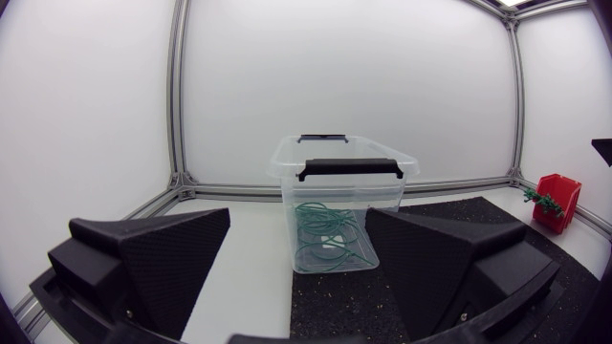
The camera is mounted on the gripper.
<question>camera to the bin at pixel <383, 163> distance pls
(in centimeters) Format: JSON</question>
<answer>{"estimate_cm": 22.8}</answer>
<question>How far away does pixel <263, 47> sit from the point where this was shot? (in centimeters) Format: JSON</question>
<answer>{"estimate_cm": 56.5}</answer>
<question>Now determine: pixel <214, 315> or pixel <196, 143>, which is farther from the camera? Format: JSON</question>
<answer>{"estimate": "pixel <196, 143>"}</answer>
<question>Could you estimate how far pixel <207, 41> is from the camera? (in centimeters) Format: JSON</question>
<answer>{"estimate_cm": 56.1}</answer>
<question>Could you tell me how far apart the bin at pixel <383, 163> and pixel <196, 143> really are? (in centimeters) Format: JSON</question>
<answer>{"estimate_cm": 57.1}</answer>
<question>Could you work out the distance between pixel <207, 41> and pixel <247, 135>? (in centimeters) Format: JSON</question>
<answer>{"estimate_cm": 32.4}</answer>
